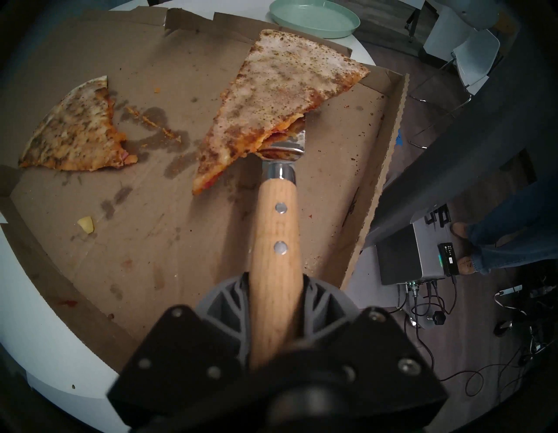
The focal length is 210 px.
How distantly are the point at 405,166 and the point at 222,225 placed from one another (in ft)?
4.335

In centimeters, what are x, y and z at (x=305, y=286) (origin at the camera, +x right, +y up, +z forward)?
(1.5, -3.7, 10.7)

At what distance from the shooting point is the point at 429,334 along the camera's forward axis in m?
0.848

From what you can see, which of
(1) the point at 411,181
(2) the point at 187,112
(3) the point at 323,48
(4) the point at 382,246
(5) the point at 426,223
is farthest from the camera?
(4) the point at 382,246

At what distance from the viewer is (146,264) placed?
181 mm

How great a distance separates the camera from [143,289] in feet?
0.566

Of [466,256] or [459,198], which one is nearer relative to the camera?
[466,256]

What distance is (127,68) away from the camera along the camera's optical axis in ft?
0.934

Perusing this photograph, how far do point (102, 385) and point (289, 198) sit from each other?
0.227 metres

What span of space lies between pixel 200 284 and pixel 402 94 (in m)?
0.301

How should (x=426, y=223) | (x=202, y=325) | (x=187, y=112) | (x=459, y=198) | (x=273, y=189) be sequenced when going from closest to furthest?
1. (x=202, y=325)
2. (x=273, y=189)
3. (x=187, y=112)
4. (x=426, y=223)
5. (x=459, y=198)

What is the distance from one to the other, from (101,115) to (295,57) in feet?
0.810

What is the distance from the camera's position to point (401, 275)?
0.707 metres

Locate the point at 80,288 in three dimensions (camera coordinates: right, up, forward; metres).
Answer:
(-0.185, -0.069, 0.165)

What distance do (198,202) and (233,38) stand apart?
0.308m

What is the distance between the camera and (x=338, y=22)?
1.247 ft

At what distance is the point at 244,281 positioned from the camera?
0.355ft

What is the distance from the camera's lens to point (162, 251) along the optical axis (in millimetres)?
186

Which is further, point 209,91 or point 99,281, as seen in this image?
point 209,91

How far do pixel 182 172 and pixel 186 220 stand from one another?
2.15 inches

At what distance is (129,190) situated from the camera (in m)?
0.206

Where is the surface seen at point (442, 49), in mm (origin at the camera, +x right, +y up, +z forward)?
(1557, 1559, 1540)

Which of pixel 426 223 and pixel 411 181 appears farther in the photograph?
pixel 426 223
